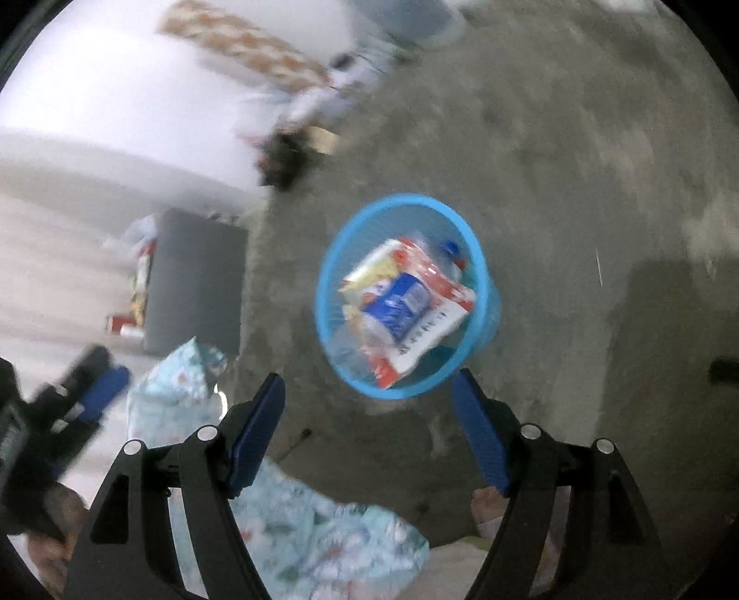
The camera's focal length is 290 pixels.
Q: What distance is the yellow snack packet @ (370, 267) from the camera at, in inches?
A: 15.6
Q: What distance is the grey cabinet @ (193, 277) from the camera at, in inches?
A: 37.2
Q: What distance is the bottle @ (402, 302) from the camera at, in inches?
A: 13.7
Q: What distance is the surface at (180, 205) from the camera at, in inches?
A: 42.0
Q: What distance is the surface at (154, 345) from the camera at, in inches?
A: 31.3
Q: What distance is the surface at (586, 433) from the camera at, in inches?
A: 12.4
